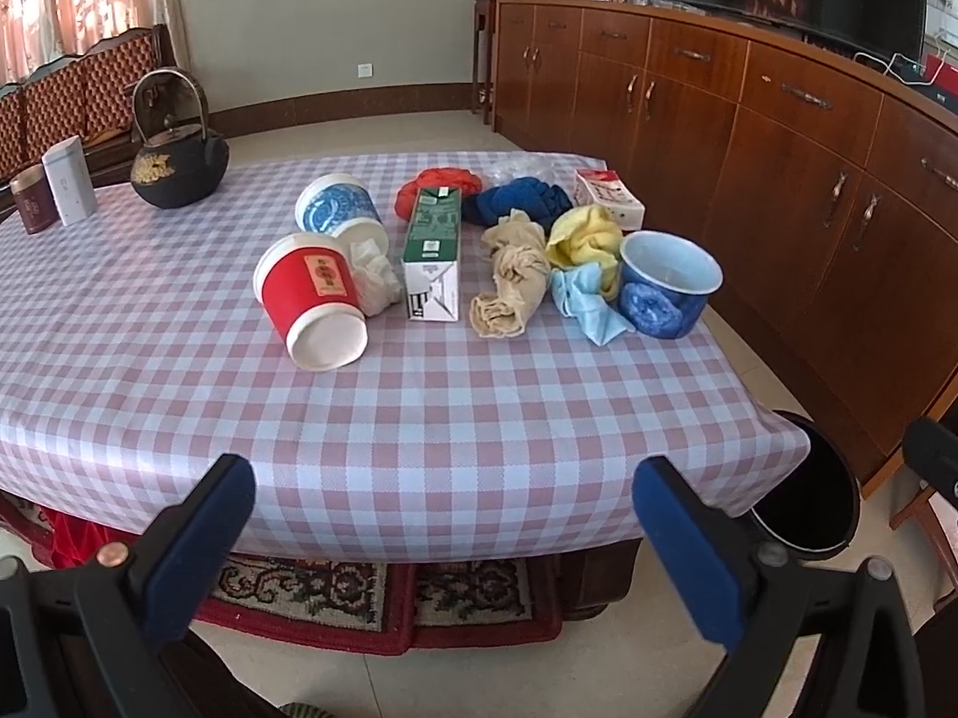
**Determine the physical width of the green milk carton. Measure in centimeters. A rough figure will do. Reply in plain English.**
That'd be about 4cm.

**Given the red paper cup and the green milk carton, return the one closer to the camera. Reply in plain English.**
That's the red paper cup.

